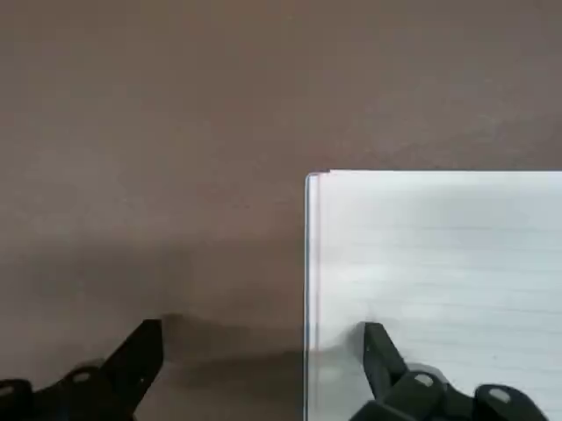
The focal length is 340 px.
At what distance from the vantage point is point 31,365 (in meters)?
0.157

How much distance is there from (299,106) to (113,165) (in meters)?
0.088

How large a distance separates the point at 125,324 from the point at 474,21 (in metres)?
0.207

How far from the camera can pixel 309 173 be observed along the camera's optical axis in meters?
0.152

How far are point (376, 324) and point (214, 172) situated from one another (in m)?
0.094

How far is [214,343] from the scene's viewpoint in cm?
15.4

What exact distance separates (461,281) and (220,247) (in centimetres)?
10.6

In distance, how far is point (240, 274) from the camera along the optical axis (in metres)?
0.154

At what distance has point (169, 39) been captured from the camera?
153mm

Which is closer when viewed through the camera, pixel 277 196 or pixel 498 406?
pixel 498 406

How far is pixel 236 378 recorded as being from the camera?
0.154m

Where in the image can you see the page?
(439, 263)

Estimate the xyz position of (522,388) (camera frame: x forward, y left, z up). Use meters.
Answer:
(0.145, -0.102, -0.074)

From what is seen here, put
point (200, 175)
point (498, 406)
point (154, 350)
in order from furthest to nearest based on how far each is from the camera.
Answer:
1. point (200, 175)
2. point (154, 350)
3. point (498, 406)

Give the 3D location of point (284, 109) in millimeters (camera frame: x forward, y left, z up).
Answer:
(152, -1, 47)

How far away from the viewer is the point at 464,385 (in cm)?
14.6

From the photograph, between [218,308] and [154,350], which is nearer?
[154,350]

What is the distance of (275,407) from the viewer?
15.4cm
